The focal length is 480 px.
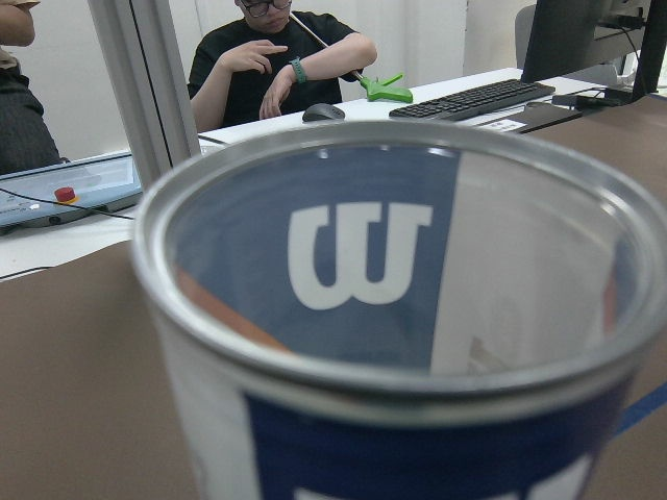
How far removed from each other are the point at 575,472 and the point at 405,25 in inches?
101.59

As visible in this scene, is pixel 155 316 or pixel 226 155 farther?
pixel 155 316

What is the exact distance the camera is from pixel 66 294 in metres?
0.44

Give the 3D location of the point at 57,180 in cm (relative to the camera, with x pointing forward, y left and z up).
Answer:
(89.6, 51.1, 13.2)

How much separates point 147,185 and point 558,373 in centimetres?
45.2

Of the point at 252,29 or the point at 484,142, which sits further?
the point at 252,29

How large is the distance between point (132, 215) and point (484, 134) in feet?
2.35

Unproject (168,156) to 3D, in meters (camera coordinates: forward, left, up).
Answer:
(0.465, 0.159, 0.092)

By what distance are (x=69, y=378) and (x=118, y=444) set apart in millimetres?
83

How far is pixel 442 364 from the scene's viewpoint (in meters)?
0.20

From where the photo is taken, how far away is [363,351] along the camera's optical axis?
189 millimetres

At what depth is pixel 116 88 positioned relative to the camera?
424 millimetres

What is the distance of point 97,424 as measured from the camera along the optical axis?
315 millimetres

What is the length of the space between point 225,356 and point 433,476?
41 mm

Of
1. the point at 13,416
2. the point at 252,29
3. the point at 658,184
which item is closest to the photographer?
the point at 13,416

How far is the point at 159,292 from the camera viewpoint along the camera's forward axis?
0.10 metres

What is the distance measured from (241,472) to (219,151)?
0.11 metres

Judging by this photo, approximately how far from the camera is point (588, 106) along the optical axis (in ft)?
3.35

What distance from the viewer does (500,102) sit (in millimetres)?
1177

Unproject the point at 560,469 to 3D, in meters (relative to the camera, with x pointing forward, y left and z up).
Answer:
(0.096, -0.045, -0.043)

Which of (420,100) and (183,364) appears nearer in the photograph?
(183,364)

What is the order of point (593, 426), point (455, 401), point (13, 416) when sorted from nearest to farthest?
point (455, 401), point (593, 426), point (13, 416)

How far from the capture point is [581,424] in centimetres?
9.5
